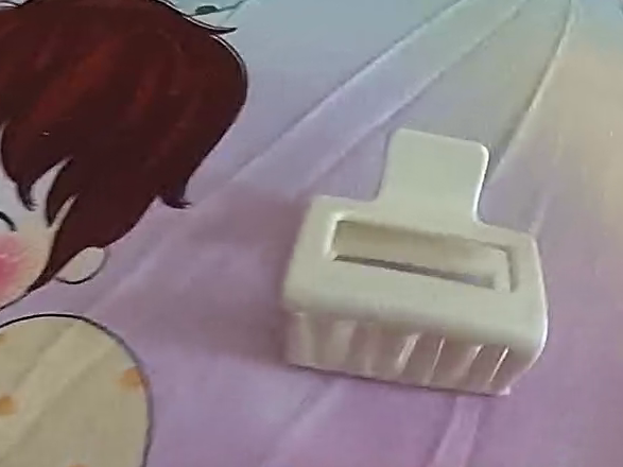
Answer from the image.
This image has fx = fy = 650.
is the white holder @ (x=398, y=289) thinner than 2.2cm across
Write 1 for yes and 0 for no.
0
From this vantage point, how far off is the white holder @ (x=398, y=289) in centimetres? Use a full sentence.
The scene depth at the white holder @ (x=398, y=289) is 12.2cm.
